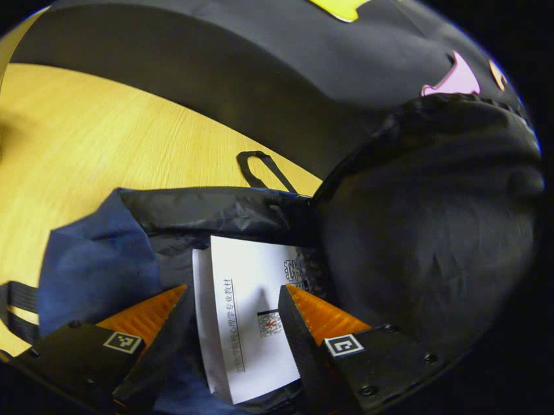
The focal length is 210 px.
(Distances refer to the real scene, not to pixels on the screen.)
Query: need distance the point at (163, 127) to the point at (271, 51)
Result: 22.1 cm
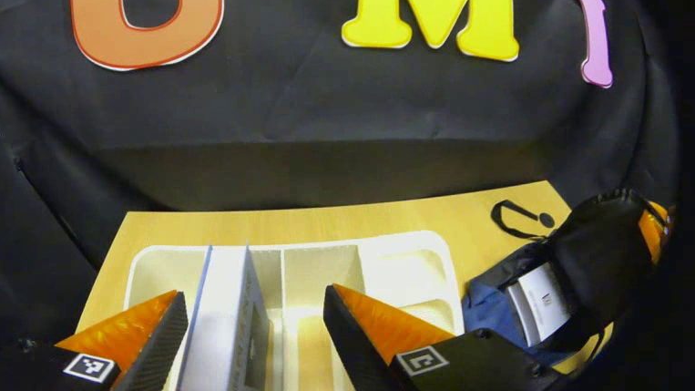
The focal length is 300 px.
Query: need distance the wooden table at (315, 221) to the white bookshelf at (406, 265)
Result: 27.4 cm
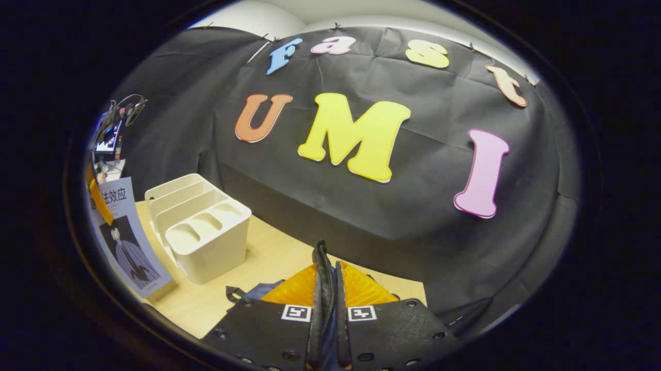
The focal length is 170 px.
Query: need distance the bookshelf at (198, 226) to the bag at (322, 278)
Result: 35.7 cm
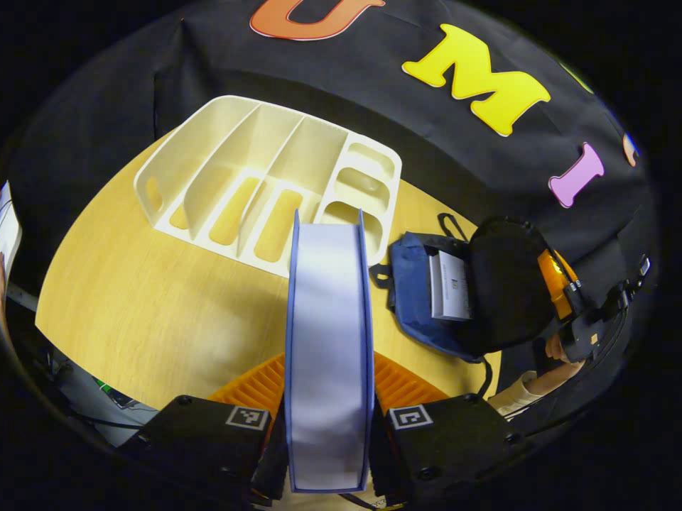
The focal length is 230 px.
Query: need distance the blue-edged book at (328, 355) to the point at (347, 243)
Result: 7.5 cm
